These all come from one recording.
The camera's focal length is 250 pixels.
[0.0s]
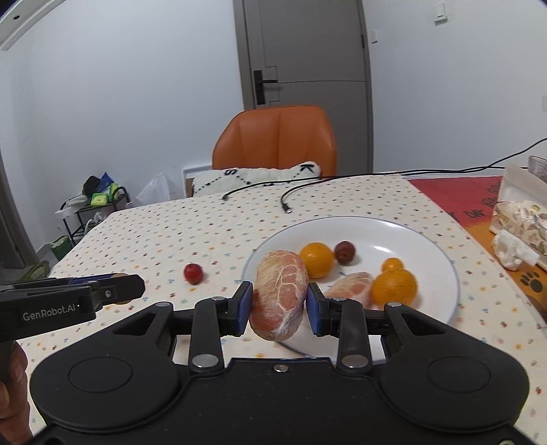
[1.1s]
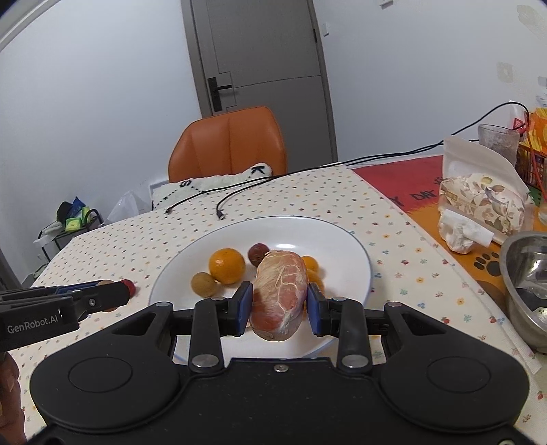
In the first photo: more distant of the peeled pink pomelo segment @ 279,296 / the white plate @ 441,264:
white plate
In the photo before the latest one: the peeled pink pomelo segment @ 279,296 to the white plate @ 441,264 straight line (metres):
0.191
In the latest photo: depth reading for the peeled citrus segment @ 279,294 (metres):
0.128
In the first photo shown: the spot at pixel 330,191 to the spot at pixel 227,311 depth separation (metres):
0.413
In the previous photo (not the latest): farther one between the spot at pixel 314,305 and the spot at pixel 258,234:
spot at pixel 258,234
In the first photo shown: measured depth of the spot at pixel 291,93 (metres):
1.550
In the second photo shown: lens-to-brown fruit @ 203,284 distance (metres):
0.246
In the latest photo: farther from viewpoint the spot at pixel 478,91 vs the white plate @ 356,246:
spot at pixel 478,91
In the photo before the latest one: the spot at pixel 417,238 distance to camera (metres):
0.265
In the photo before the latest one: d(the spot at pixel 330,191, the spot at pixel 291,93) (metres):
1.317
